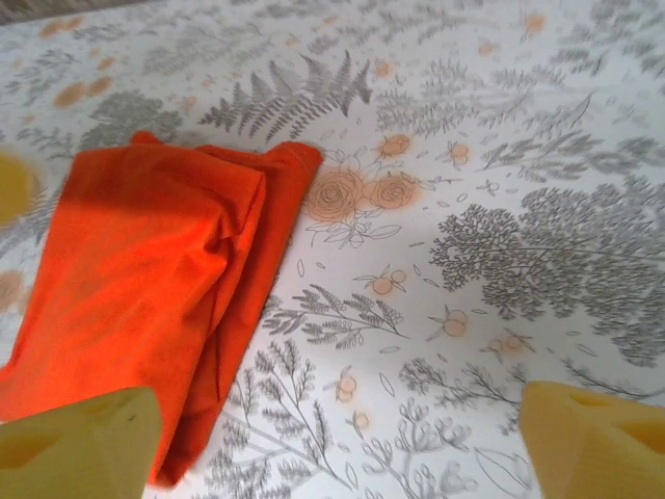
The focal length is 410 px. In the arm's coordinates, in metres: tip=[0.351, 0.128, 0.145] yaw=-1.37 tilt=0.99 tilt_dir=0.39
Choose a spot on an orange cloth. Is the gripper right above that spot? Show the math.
Orange cloth: at (167, 239)
Spot straight below the gripper: (411, 446)
Error right in the image ≈ -0.129 m
Error up in the image ≈ 0.114 m
Image right, in the arm's axes = (cos(yaw), sin(yaw)) = (cos(-1.37), sin(-1.37)) = (0.199, -0.980)
Image up, in the arm's axes = (-sin(yaw), cos(yaw)) = (0.980, 0.199)
Move = error right × image right + error up × image up = -0.129 × (0.199, -0.980) + 0.114 × (0.980, 0.199) = (0.086, 0.149) m
Target = tip + move = (0.351, 0.128) + (0.086, 0.149) = (0.437, 0.277) m
Distance to move = √(0.086² + 0.149²) = 0.172 m
Lined up (within 0.02 m)? 0.172 ≥ 0.02, so no
